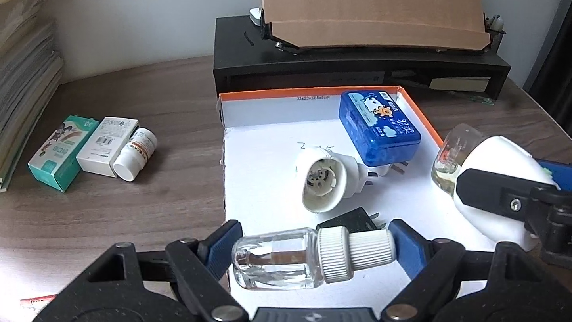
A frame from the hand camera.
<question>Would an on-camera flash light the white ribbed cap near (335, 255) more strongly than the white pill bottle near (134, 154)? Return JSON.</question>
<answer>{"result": "yes"}</answer>
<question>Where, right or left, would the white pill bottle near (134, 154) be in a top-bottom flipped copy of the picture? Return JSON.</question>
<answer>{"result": "left"}</answer>
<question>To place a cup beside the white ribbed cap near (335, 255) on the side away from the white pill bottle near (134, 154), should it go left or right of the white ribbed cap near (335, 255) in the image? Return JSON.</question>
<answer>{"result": "right"}</answer>
